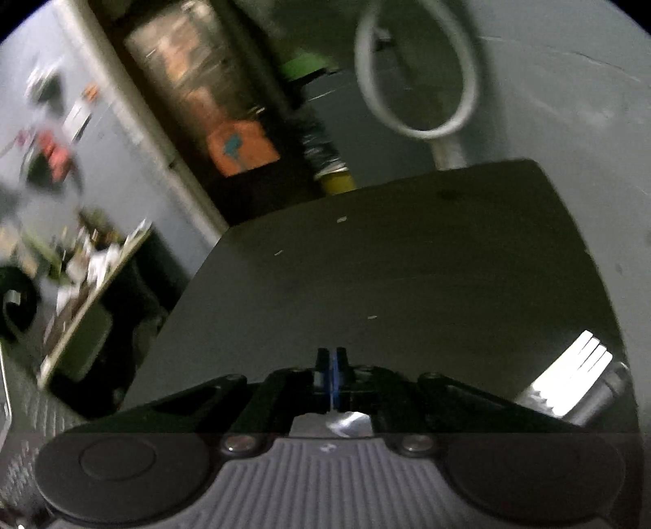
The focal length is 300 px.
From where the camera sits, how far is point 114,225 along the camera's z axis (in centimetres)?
97.8

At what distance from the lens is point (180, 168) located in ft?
2.572

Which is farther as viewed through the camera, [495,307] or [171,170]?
[171,170]

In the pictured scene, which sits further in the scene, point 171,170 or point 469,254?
point 171,170

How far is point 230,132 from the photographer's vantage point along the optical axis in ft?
4.822

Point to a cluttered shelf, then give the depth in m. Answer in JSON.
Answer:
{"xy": [94, 265], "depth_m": 0.808}

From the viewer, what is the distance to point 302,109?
4.824 feet

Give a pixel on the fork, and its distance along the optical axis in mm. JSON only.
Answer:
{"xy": [570, 383], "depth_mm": 122}

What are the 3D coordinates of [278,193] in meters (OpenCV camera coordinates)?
(-0.299, -0.525, 1.687)

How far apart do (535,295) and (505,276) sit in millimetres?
29

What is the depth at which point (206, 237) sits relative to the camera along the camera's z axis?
0.911 meters

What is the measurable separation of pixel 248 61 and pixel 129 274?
3.714 feet

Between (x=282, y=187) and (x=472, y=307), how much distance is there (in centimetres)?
160.2

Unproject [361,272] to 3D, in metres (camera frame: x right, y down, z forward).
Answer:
(0.028, -0.010, 0.271)

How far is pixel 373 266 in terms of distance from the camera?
269mm

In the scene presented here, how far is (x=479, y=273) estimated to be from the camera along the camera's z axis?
20.9cm

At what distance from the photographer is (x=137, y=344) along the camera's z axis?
3.479ft

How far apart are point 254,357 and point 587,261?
0.285 metres

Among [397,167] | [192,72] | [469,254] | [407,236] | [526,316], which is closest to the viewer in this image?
[526,316]
